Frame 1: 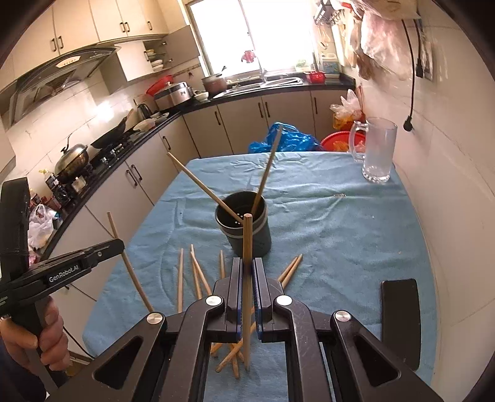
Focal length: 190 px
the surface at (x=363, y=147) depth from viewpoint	73.0 centimetres
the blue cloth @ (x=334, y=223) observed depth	34.9 centimetres
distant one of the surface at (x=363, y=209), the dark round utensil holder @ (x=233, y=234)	The surface at (x=363, y=209)
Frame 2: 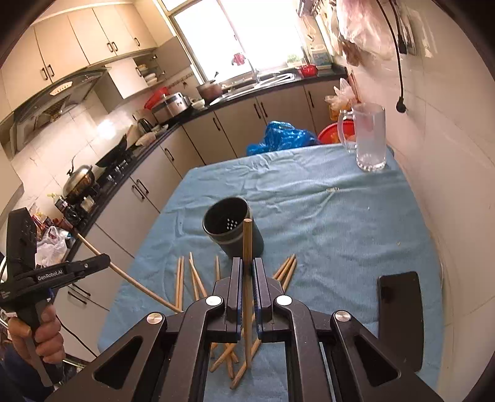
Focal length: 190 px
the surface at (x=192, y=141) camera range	165.2 centimetres
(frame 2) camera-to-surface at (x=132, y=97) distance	135.5 centimetres
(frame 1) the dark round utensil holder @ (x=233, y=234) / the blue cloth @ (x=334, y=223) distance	20.7 centimetres
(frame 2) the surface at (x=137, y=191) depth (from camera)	111.6 centimetres
